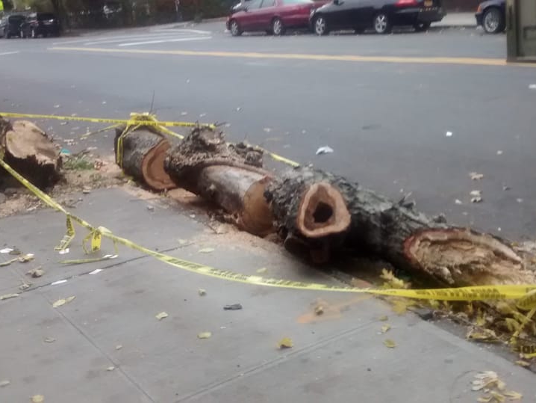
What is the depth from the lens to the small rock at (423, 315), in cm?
446.5
